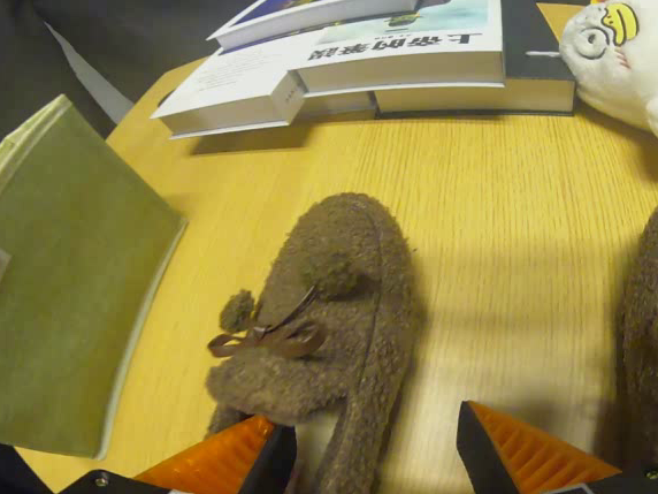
Question: The spot at pixel (198,258) vs the spot at pixel (624,438), which is nearer the lens?
Answer: The spot at pixel (624,438).

Question: How far into the scene is the spot at pixel (561,478), counting from the camera? Write numbers in words.
Answer: Three inches.

Question: If I drew a straight line from the spot at pixel (561,478) to the spot at pixel (354,184), how long would it be? Write numbers in words.
Answer: Ten inches.

Question: Estimate the camera's range to the spot at pixel (618,487). Write numbers in words.
Answer: Two inches.

Question: Between the spot at pixel (151,288) and the spot at pixel (525,151), which is further from where the shot was taken?
Answer: The spot at pixel (151,288).

